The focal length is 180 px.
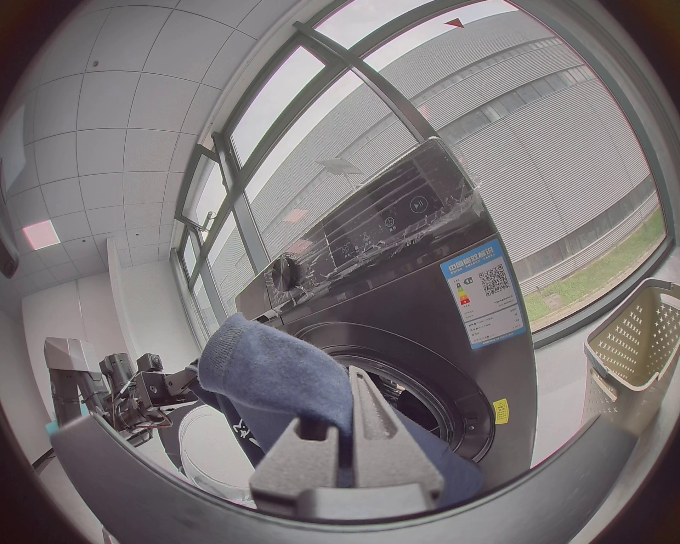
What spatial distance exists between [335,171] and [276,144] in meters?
0.681

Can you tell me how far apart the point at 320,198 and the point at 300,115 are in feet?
2.322

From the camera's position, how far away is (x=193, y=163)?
168.2 centimetres

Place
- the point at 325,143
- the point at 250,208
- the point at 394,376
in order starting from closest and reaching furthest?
the point at 394,376
the point at 325,143
the point at 250,208

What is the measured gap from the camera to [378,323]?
256 millimetres

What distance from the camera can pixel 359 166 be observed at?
1008 mm

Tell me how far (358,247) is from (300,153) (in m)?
1.318

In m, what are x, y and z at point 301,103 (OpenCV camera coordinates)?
(-0.289, -1.245, 1.058)

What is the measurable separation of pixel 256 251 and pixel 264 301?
132.2cm

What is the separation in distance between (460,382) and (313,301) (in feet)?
0.849

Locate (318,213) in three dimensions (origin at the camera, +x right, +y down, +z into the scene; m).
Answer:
(-0.154, -0.391, 1.218)

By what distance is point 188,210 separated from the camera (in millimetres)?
2354

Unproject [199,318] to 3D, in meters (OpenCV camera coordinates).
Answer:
(-2.805, 0.951, 3.064)

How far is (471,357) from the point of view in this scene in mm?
189

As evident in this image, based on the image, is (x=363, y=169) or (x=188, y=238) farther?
(x=188, y=238)

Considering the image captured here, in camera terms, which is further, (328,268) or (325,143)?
(325,143)

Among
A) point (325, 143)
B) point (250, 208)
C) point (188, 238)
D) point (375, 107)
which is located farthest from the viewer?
point (188, 238)

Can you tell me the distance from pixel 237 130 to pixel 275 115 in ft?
2.228

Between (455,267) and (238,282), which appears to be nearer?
(455,267)

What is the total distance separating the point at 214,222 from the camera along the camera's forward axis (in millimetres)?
2038

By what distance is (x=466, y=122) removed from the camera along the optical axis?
2.053ft

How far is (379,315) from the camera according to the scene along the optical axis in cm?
25.1

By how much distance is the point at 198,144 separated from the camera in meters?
1.508
